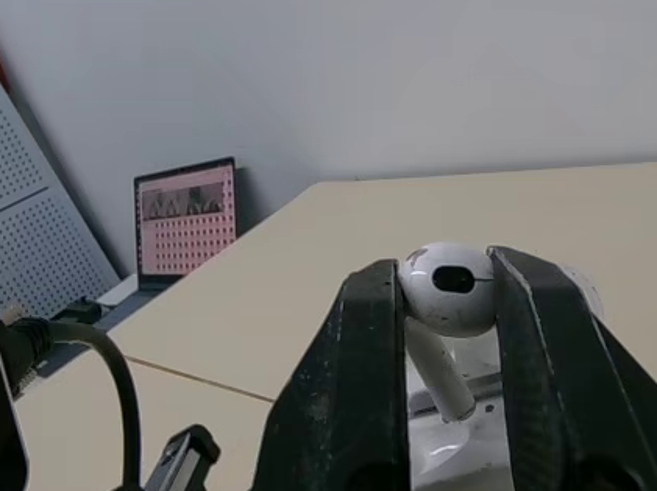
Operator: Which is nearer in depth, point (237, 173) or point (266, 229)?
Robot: Point (266, 229)
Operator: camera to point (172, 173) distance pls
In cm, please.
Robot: Roughly 100.9 cm
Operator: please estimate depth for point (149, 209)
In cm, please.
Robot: Roughly 105.4 cm
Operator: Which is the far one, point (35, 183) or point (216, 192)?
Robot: Point (35, 183)
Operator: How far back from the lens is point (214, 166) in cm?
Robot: Roughly 95.0 cm
